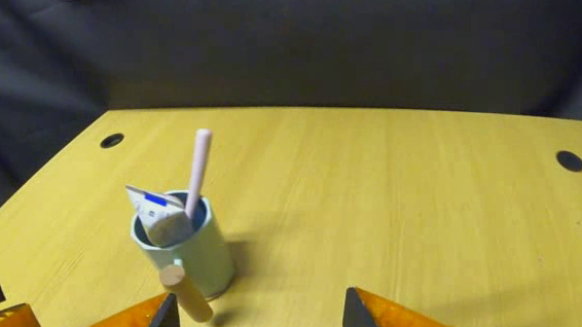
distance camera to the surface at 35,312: 11.8 inches
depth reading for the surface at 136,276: 14.2 inches
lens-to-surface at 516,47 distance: 17.3 inches
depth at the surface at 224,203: 18.3 inches
